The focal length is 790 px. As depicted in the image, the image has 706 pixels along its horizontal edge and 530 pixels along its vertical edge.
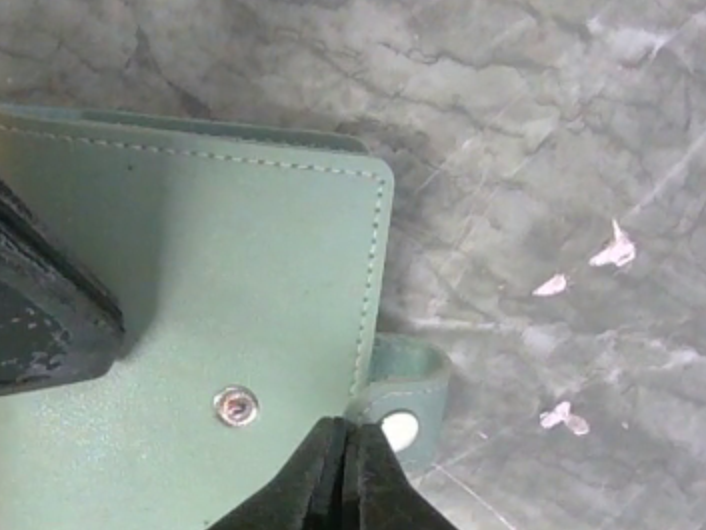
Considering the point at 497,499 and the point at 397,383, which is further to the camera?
the point at 497,499

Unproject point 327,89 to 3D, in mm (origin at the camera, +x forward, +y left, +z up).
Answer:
(164, 5, 35)

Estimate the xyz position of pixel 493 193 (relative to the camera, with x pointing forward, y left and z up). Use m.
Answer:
(0.171, -0.030, 0.015)

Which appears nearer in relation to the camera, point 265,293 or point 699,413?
point 265,293

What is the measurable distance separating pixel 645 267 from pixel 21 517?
5.83 inches

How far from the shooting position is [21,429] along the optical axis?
0.161 metres

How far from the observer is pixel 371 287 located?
0.507ft

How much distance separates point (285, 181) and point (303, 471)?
0.189 ft

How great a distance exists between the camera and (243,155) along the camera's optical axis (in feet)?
0.478

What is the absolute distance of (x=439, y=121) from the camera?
16.7 cm

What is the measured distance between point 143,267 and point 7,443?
0.166ft

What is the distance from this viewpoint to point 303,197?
14.9 centimetres

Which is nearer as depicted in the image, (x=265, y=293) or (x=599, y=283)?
(x=265, y=293)

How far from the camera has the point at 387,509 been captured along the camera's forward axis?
0.310 feet

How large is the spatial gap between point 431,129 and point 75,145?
7.0 cm

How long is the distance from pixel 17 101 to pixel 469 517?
0.448 feet

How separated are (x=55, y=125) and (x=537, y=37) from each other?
0.312 ft

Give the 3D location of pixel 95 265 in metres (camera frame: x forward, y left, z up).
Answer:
(0.150, 0.049, 0.000)

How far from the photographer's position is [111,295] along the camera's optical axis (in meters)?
0.149

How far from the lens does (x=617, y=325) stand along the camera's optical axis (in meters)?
0.179

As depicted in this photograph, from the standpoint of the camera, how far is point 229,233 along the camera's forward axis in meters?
0.149
